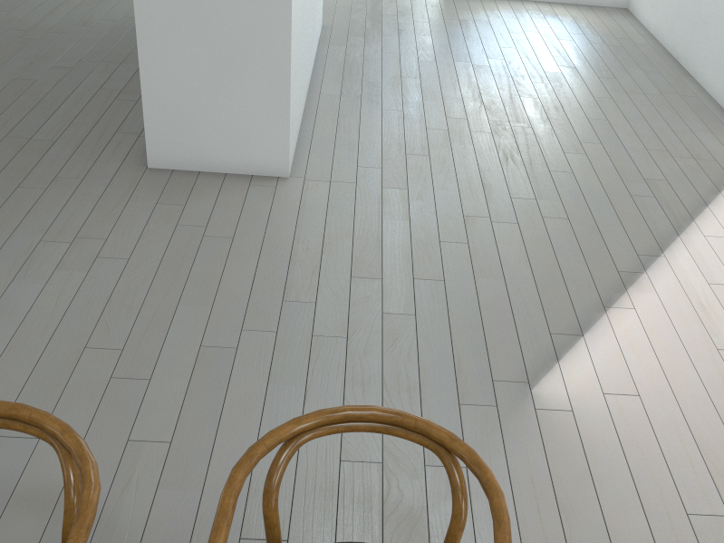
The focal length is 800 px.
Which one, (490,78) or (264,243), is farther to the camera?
(490,78)

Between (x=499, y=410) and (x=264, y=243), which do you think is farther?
(x=264, y=243)

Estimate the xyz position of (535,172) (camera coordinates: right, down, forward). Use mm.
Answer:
(938, -535, 4308)

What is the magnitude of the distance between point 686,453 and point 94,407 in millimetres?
1924

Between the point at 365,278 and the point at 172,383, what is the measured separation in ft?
3.13

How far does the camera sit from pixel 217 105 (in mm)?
3867

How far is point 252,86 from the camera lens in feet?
12.5

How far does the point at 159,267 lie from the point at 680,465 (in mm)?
2099

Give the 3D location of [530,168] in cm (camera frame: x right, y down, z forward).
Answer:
(92, -57, 435)

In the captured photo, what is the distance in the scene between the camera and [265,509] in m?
1.58

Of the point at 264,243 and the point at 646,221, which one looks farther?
the point at 646,221

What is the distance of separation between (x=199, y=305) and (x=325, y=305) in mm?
482

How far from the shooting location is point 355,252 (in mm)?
3509

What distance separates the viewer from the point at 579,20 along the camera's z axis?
699 centimetres

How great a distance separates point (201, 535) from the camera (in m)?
2.23

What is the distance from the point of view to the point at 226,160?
13.2ft

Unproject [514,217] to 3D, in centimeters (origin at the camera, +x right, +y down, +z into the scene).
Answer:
(74, -26, 387)

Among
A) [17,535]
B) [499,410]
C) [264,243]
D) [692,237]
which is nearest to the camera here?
[17,535]

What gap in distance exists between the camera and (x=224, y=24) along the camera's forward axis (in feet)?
12.0

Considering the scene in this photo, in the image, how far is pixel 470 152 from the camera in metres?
4.47

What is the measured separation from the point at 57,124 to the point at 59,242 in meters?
1.25

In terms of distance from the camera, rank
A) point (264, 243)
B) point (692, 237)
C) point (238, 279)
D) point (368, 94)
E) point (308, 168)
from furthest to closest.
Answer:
point (368, 94)
point (308, 168)
point (692, 237)
point (264, 243)
point (238, 279)

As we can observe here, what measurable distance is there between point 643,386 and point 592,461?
471mm
